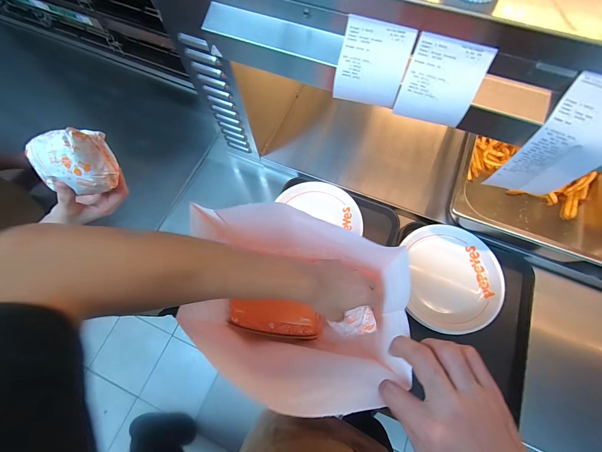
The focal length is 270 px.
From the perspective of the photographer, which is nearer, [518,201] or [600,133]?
[600,133]

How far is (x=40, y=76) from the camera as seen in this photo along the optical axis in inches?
44.50

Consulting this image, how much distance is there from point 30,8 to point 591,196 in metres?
1.595

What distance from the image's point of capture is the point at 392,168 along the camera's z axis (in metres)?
0.676

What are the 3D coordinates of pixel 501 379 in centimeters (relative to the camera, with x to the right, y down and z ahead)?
(43.8, 33.3, 59.5)

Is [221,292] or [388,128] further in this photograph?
[388,128]

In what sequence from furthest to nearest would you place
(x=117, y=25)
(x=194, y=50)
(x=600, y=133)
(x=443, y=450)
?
1. (x=117, y=25)
2. (x=194, y=50)
3. (x=600, y=133)
4. (x=443, y=450)

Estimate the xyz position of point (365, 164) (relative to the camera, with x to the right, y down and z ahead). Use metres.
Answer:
(0.161, -0.152, 0.676)

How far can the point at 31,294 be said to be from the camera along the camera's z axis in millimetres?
162

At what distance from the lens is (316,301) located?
0.332m

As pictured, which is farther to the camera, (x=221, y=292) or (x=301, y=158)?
(x=301, y=158)

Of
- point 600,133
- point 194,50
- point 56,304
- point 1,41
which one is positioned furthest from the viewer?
point 1,41

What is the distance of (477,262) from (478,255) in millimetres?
15

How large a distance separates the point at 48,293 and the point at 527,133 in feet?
1.482

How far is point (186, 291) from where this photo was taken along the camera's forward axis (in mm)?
231

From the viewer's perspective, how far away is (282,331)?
484mm

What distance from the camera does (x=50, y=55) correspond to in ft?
3.576

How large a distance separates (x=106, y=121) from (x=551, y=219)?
5.404 ft

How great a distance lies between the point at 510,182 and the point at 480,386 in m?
0.274

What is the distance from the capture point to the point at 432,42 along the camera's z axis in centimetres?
29.5

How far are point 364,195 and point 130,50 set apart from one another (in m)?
0.811

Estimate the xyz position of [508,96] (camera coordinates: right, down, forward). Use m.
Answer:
(0.230, -0.144, 0.301)

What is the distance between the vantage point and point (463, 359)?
22.5 cm
